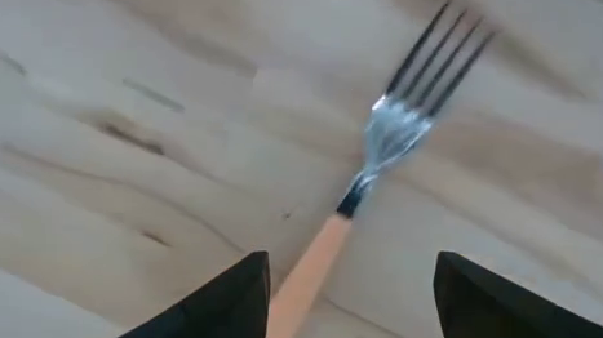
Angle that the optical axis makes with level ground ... 85 degrees
